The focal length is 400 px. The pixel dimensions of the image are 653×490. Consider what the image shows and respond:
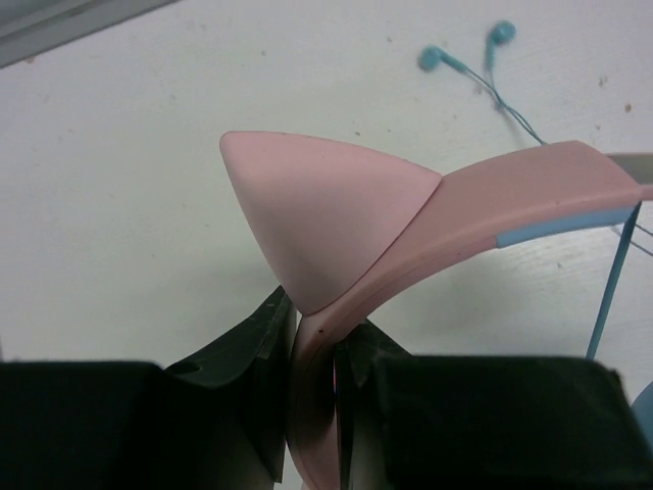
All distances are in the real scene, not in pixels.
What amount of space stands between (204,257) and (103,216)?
0.340ft

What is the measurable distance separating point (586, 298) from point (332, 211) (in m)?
0.273

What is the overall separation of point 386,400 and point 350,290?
6.3 cm

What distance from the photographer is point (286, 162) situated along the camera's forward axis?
0.100 meters

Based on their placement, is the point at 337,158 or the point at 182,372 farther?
the point at 337,158

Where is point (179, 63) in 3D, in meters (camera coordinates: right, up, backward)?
(-0.127, 0.159, -0.347)

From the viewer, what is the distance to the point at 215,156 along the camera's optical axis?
338mm

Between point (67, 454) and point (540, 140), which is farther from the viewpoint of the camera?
point (540, 140)

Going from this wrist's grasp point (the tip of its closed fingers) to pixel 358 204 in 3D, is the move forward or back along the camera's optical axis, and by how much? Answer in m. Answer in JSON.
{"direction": "back", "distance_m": 0.056}

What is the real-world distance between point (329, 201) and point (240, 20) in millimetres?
313

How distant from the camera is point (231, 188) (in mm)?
334

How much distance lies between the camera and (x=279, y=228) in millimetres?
98

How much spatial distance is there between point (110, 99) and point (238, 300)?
0.710 ft

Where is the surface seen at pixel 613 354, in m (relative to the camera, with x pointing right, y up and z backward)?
(0.210, -0.079, -0.279)

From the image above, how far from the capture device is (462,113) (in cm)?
30.5

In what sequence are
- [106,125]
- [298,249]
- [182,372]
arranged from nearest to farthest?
[182,372] < [298,249] < [106,125]

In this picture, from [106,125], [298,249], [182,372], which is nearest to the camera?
[182,372]

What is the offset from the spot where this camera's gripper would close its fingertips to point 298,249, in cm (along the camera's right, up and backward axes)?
(0.0, 1.5, 5.2)

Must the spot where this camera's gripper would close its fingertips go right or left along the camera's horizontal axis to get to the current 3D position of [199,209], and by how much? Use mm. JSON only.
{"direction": "left", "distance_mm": 100}

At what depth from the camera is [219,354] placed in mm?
83

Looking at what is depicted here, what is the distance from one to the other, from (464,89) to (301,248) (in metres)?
0.267

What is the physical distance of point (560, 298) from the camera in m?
0.287

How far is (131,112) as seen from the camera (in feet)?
1.158

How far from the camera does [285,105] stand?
0.329m

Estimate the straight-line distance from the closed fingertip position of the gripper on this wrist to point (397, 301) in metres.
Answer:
0.172

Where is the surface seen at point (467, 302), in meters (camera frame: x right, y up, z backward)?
(0.109, -0.043, -0.299)
